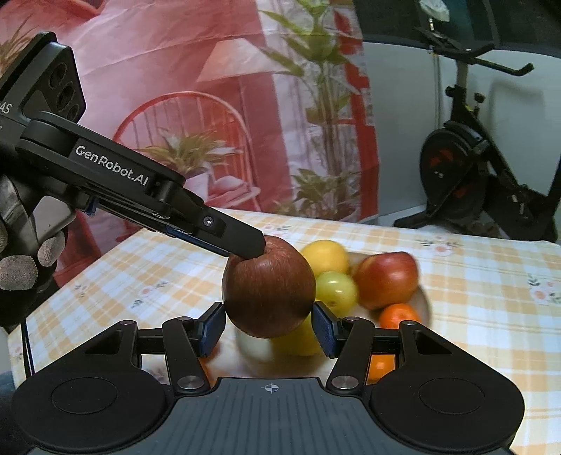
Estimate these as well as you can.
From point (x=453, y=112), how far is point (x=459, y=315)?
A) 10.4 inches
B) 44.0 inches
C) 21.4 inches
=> B) 44.0 inches
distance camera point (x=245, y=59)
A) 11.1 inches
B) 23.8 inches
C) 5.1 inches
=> B) 23.8 inches
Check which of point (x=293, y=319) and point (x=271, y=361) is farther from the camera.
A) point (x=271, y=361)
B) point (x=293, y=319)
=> A) point (x=271, y=361)
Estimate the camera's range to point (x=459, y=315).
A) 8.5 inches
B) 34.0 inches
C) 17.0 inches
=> A) 8.5 inches
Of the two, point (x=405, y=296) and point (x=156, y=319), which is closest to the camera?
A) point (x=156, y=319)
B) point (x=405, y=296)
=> B) point (x=405, y=296)
